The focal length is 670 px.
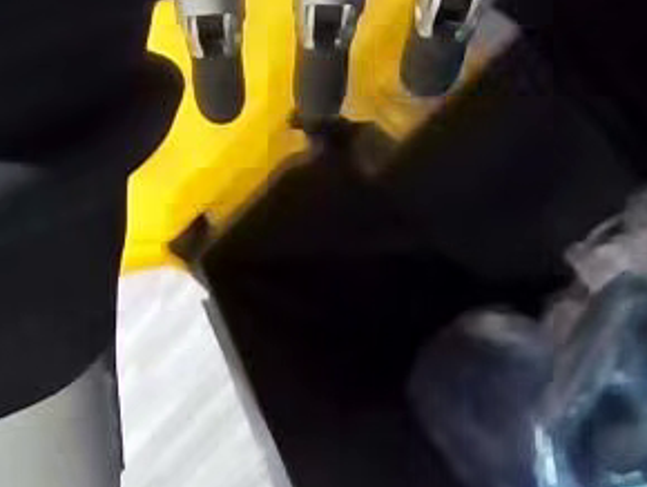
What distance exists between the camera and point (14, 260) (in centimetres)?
4.4

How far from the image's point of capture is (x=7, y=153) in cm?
4.3

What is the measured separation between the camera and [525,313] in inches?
18.79

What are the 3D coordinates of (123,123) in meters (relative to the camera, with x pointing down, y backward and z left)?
(-0.009, -0.050, 0.015)

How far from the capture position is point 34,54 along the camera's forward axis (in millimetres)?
42

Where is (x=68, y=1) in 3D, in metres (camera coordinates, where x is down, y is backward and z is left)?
(-0.016, -0.043, 0.017)

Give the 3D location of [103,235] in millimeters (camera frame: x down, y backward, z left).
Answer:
(-1, -50, 17)

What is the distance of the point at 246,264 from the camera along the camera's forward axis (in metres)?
0.41

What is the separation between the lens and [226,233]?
390 millimetres

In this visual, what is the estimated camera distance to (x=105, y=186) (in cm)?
4.9

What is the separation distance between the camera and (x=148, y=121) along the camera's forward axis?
5.4 cm

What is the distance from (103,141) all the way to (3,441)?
2.4cm

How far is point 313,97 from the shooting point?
20.0 cm
